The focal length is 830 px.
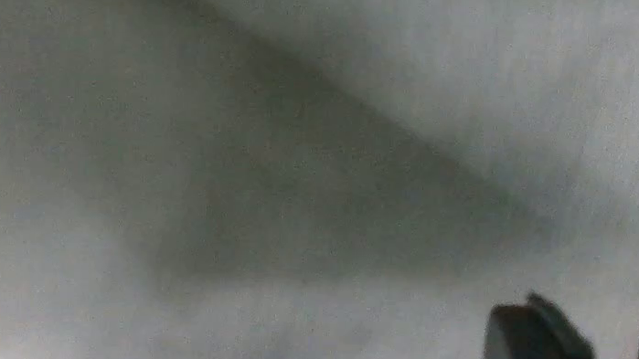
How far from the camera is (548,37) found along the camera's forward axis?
5.75 inches

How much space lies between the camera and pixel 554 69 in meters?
0.15

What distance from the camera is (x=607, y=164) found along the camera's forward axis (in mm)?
161

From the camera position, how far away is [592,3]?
0.466ft

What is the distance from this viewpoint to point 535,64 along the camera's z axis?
150mm

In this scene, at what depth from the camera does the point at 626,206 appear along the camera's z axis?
167 mm
